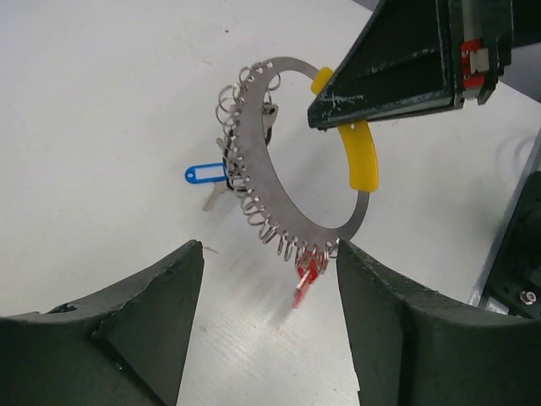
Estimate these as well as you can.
### Range to pixel (x=396, y=373)?
roughly 0.078 meters

### From this vantage point, how far off is pixel (x=445, y=90)?
roughly 0.156 meters

### Compute the depth of pixel (x=281, y=90) in camera coordinates.
roughly 0.437 meters

